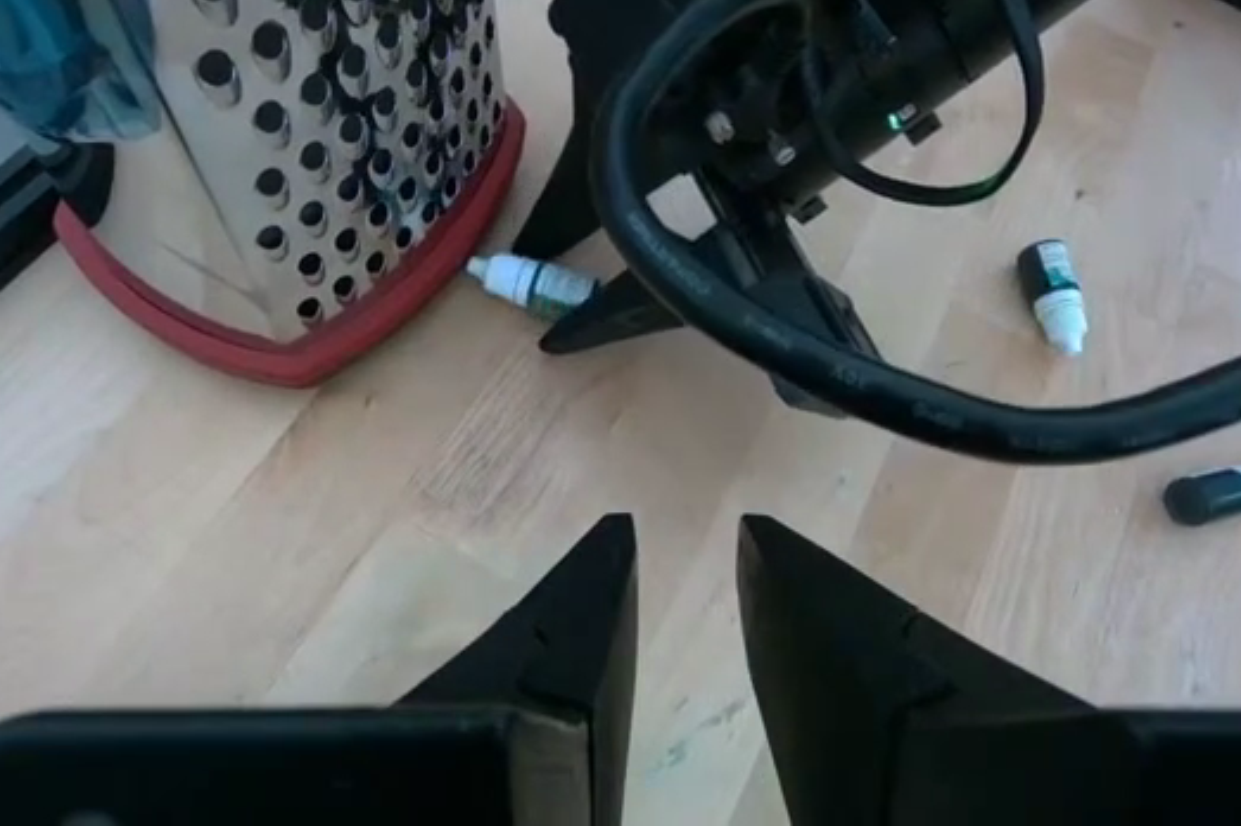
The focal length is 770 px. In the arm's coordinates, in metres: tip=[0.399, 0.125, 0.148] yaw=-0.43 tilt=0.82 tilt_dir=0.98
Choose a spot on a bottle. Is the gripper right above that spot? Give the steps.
Bottle: pixel (520, 281)
Where the gripper would land: (568, 674)
Offset right in the picture ≈ -0.024 m
Offset up in the picture ≈ 0.133 m
Picture right, in the arm's axes = (cos(yaw), sin(yaw)) = (cos(-0.43), sin(-0.43)) = (0.909, -0.417)
Picture up, in the arm's axes = (-sin(yaw), cos(yaw)) = (0.417, 0.909)
Move = offset right × picture right + offset up × picture up = -0.024 × (0.909, -0.417) + 0.133 × (0.417, 0.909) = (0.034, 0.131) m
Target = tip + move = (0.399, 0.125) + (0.034, 0.131) = (0.433, 0.256) m
Distance to move = √(0.034² + 0.131²) = 0.135 m
Lined up (within 0.02 m)? 0.135 ≥ 0.02, so no
